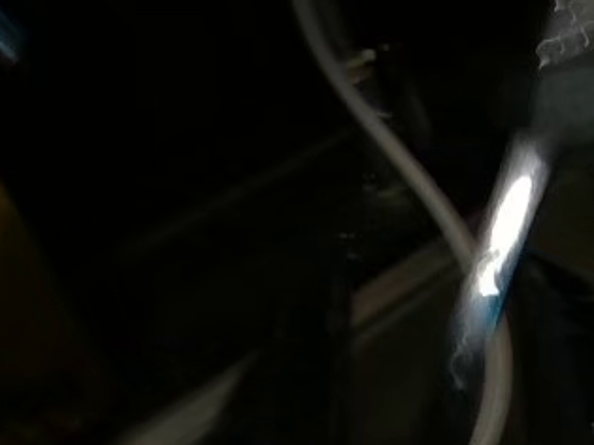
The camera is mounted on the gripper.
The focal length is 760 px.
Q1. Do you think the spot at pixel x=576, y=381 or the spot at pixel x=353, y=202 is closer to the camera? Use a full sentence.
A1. When the spot at pixel x=576, y=381 and the spot at pixel x=353, y=202 are compared by distance to the camera, the closer is the spot at pixel x=576, y=381.

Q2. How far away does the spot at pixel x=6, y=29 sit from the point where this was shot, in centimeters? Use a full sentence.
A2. From the viewpoint of this photo, the spot at pixel x=6, y=29 is 25.8 cm away.

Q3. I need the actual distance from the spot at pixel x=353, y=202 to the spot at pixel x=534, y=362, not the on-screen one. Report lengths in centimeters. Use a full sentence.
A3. The Euclidean distance from the spot at pixel x=353, y=202 to the spot at pixel x=534, y=362 measures 49.2 cm.

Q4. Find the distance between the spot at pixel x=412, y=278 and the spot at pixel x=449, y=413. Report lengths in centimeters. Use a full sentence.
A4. The straight-line distance between the spot at pixel x=412, y=278 and the spot at pixel x=449, y=413 is 41.6 cm.

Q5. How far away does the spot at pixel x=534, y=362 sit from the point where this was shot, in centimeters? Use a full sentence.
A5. Looking through the camera, the spot at pixel x=534, y=362 is about 8.4 cm away.

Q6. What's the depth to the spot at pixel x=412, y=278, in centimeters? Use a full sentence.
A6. The distance from the camera to the spot at pixel x=412, y=278 is 50.6 cm.

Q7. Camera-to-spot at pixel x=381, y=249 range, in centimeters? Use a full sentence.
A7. The z-distance from the camera to the spot at pixel x=381, y=249 is 52.6 cm.

